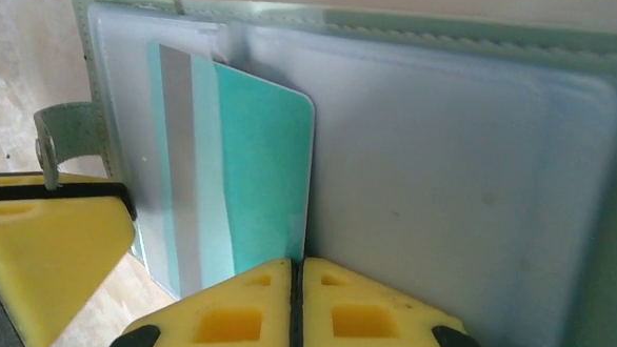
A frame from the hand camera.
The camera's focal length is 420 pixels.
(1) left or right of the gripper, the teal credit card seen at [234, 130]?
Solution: left
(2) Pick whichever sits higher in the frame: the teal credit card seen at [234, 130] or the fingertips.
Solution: the teal credit card seen at [234, 130]
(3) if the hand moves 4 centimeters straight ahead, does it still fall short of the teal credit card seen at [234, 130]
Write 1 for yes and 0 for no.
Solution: 0
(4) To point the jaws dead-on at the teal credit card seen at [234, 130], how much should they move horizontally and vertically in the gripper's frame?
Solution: 1.5 centimeters to the left, then 2.9 centimeters up
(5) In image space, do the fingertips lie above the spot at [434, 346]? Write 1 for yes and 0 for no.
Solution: 1
